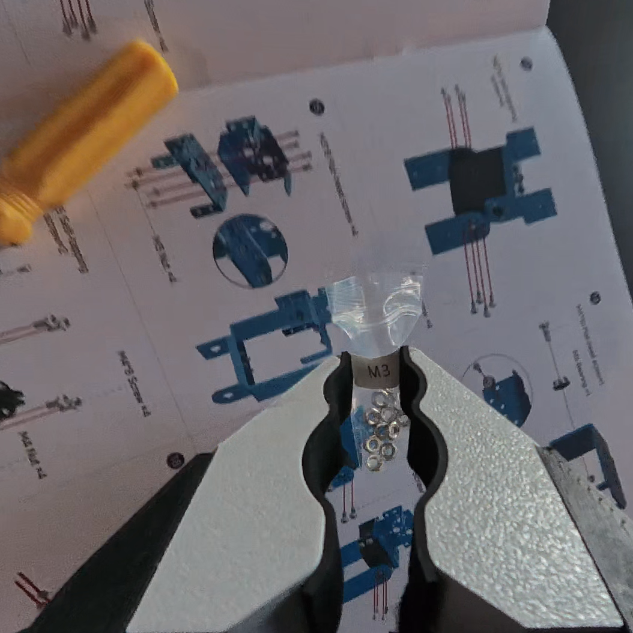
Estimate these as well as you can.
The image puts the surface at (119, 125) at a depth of 16 cm.
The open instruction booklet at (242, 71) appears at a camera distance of 18 cm.
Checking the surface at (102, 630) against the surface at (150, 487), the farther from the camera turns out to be the surface at (150, 487).
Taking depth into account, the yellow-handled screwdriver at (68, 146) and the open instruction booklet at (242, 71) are 6 cm apart.
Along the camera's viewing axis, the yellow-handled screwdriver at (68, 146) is 15 cm out.
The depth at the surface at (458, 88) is 20 cm.
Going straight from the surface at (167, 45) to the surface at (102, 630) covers 17 cm.
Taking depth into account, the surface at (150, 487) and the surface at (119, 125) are 11 cm apart.
